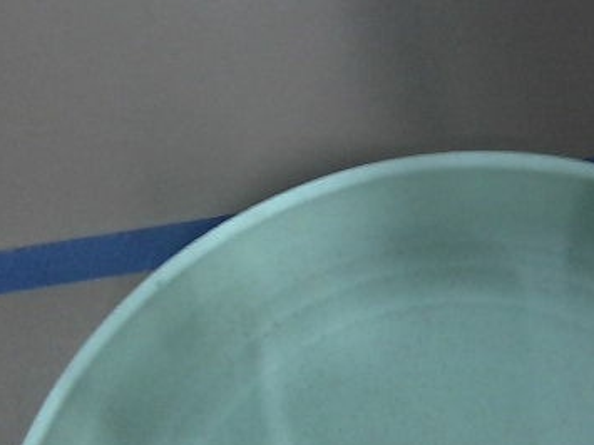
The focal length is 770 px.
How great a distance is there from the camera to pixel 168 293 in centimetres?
15.5

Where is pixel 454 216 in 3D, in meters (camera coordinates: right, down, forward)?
(0.033, -0.001, 0.162)

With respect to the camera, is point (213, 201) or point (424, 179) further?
point (213, 201)

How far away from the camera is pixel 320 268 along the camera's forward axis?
0.17 metres

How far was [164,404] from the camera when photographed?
16.9cm

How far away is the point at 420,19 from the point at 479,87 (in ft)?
0.07

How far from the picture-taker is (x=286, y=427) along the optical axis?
0.566 ft

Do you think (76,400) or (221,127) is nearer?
(76,400)

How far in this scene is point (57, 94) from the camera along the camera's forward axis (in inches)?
7.26

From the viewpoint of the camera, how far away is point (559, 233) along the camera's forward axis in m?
0.16

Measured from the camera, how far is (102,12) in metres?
0.18

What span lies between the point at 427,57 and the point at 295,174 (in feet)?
0.13

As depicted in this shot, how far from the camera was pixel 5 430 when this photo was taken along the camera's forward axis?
181mm

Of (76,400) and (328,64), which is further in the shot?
(328,64)

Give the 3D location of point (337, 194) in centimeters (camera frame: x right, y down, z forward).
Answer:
(0.8, -0.5, 15.3)

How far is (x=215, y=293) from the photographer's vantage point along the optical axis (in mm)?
161

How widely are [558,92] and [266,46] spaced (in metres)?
0.07

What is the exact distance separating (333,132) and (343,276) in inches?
1.35

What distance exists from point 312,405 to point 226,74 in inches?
3.09

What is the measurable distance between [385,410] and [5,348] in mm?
88

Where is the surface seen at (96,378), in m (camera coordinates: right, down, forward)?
(-0.040, 0.031, 0.156)
